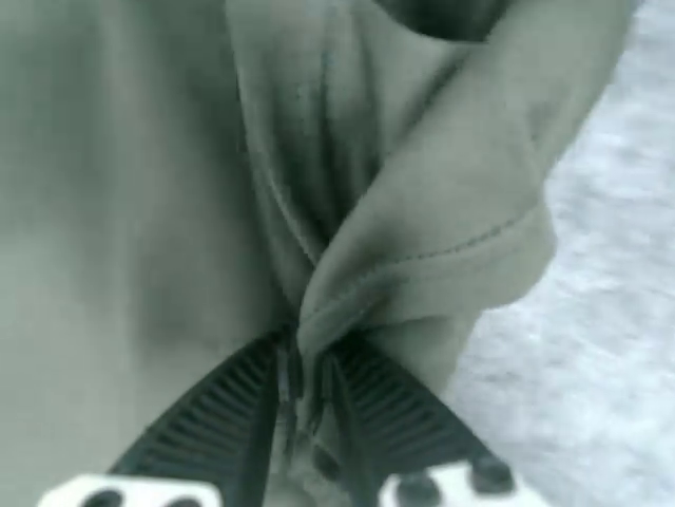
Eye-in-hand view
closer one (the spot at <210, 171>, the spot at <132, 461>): The spot at <132, 461>
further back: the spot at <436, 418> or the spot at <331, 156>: The spot at <331, 156>
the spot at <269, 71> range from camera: 11.7 cm
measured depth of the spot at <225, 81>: 12.1 cm
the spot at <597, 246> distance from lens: 12.0 cm
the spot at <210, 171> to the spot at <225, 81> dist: 2.3 cm
